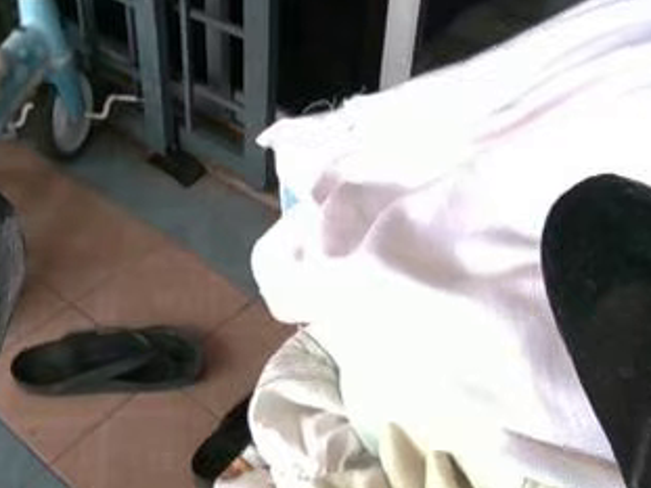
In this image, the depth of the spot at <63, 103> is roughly 1238mm.
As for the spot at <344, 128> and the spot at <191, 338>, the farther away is the spot at <191, 338>.
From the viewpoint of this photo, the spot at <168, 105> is 1279mm away.
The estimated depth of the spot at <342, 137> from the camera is 391mm.
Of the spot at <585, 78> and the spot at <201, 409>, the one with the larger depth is the spot at <201, 409>.
